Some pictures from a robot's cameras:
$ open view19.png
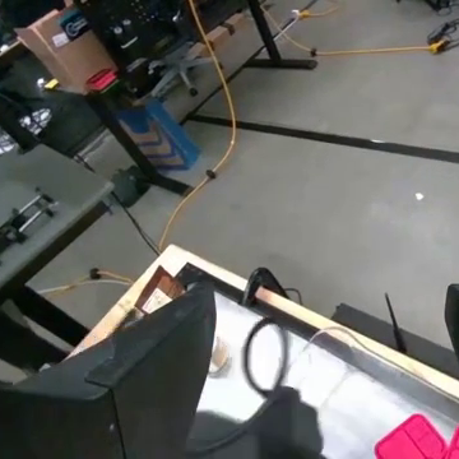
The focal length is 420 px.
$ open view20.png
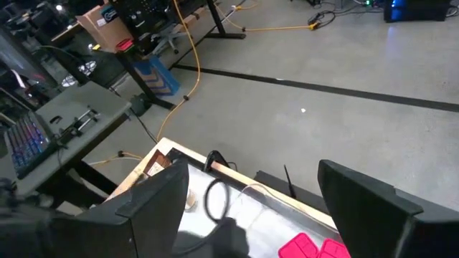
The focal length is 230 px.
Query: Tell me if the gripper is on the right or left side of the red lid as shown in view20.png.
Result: left
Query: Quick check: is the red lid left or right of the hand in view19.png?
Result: right
